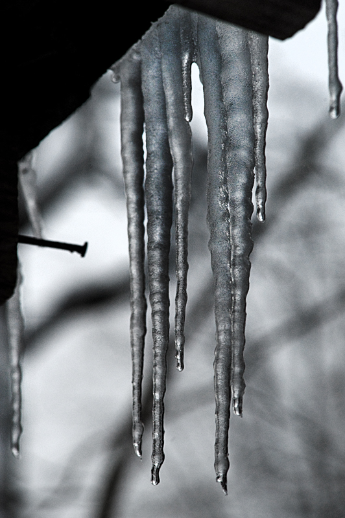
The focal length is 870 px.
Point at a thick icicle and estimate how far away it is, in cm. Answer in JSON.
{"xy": [217, 232], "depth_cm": 59.0}
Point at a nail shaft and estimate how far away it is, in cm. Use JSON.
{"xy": [54, 244], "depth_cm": 54.9}
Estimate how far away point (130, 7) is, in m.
0.481
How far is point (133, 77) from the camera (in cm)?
60.7
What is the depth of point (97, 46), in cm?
48.3
